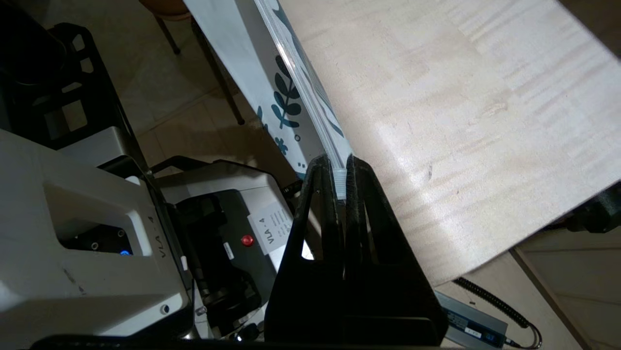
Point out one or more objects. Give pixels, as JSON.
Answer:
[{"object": "bag", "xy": [272, 87]}]

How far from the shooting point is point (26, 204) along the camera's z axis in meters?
0.226

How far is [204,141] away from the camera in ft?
3.698

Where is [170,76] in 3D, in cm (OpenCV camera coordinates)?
(-56.0, -38.0, 121.7)

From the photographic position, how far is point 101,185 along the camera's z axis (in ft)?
1.111

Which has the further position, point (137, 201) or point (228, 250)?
point (228, 250)

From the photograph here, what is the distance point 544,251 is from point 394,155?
31.76 inches

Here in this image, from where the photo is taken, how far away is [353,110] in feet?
0.798

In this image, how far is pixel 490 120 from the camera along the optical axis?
9.05 inches

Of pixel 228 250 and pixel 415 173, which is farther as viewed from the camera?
pixel 228 250

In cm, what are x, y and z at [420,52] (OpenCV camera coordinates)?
(8.6, -9.7, 24.9)

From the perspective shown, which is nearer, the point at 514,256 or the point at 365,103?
the point at 365,103

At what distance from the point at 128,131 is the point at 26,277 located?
34.6 centimetres

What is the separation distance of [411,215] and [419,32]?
0.150 meters

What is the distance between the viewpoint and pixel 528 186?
0.215 m

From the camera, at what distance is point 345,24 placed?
26.2 cm

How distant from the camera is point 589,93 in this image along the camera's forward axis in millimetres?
230

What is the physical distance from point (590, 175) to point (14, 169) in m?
0.417
